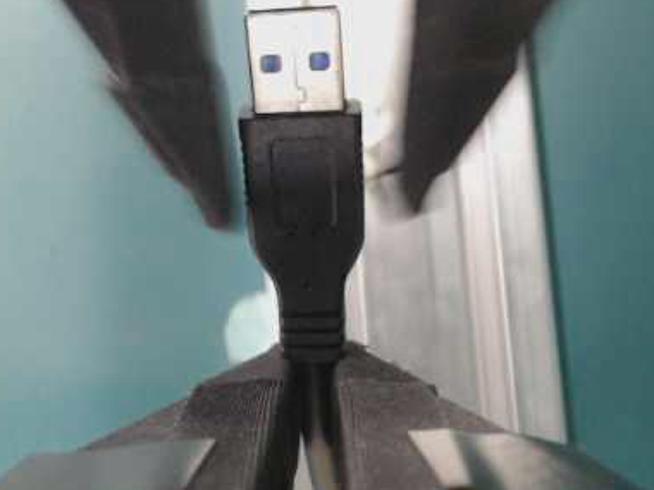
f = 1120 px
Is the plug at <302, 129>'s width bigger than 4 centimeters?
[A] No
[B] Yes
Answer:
A
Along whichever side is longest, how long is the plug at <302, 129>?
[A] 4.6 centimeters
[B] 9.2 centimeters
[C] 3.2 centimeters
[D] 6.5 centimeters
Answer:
A
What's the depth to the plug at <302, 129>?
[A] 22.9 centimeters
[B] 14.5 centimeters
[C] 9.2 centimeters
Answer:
B
